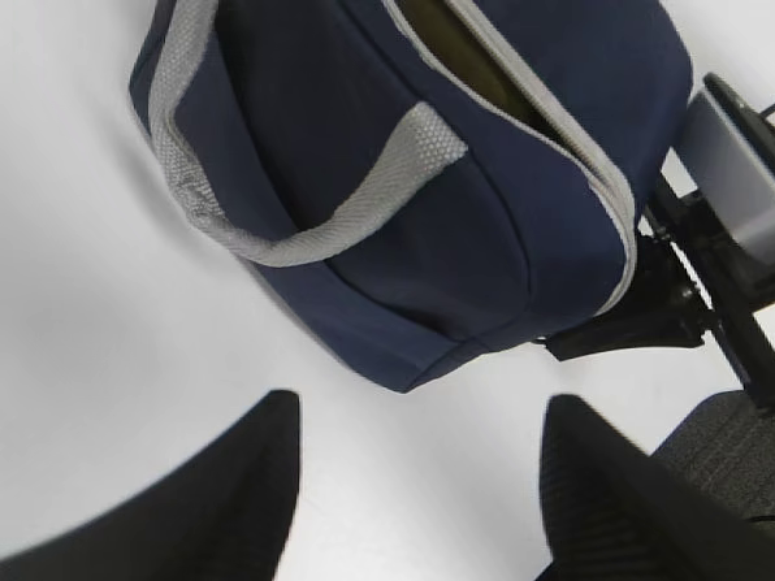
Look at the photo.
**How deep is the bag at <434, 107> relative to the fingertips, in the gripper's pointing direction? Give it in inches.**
about 3.5 in

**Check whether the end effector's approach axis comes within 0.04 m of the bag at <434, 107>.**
no

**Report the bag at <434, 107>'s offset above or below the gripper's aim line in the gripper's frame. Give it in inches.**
2.2 in up

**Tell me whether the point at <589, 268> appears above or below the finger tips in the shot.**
above

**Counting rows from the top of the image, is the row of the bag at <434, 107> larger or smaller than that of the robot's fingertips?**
smaller

